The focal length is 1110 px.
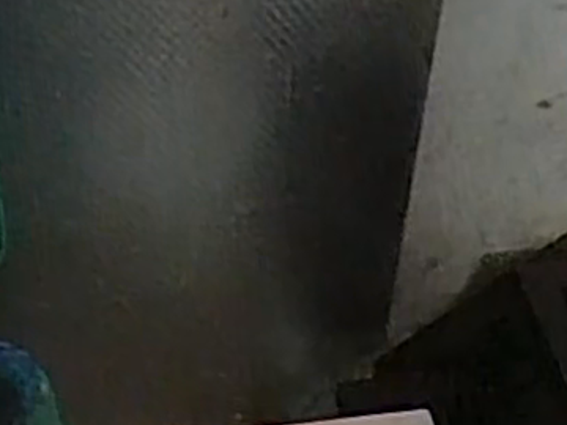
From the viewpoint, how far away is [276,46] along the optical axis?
1.149 meters

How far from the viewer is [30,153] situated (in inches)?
47.32

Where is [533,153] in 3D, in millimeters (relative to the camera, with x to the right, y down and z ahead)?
(292, -69, 1341)

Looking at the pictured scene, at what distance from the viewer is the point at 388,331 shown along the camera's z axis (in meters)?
1.476

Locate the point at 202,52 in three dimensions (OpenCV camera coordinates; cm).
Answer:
(-8.4, -16.5, 115.0)

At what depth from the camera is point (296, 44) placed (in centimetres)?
115.1

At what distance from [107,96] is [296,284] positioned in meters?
0.374

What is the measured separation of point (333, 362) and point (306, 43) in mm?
498

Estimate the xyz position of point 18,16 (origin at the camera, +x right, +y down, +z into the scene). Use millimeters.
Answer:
(-254, -188, 1049)

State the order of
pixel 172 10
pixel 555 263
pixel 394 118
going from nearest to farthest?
1. pixel 172 10
2. pixel 394 118
3. pixel 555 263

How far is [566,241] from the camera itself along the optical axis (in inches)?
55.07

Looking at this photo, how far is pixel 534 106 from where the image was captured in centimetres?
128.5

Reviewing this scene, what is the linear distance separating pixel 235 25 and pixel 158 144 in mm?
180

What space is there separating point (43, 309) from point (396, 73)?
0.523 metres

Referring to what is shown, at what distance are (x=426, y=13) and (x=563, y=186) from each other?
0.340 meters

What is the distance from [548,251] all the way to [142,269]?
0.502m

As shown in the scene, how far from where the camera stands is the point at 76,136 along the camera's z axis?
119.9 centimetres

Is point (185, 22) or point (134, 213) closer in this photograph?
point (185, 22)

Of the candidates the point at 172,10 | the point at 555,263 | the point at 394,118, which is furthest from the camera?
the point at 555,263

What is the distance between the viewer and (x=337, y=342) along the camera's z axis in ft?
4.831

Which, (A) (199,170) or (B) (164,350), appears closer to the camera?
(A) (199,170)

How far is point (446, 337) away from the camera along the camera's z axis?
144.3cm
